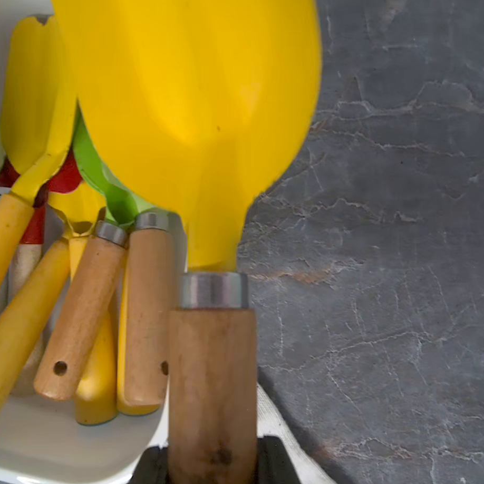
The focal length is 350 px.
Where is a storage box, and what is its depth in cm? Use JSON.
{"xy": [36, 451], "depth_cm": 18.4}
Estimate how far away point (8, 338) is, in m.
0.188
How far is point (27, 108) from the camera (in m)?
0.206
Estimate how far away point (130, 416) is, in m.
0.210
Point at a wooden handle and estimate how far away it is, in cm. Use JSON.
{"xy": [212, 337], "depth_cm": 8.2}
